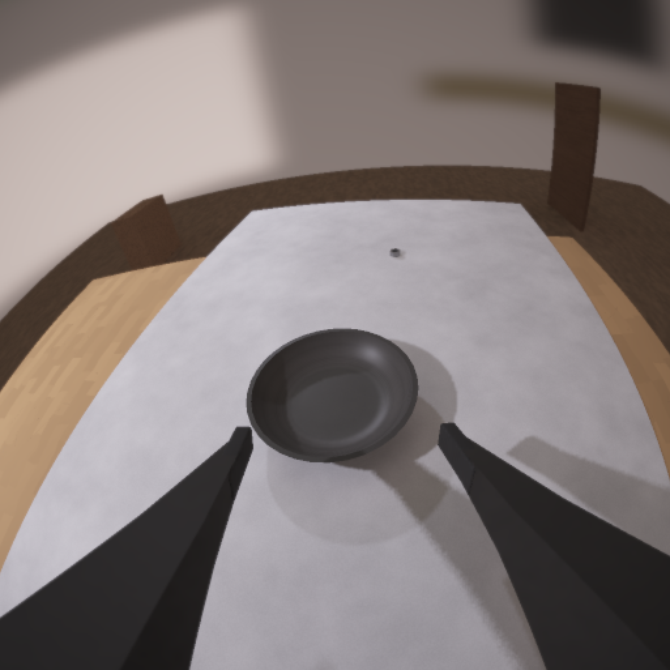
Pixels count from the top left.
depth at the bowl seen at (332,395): 20.0 cm
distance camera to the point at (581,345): 20.4 cm
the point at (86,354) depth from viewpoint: 28.1 cm
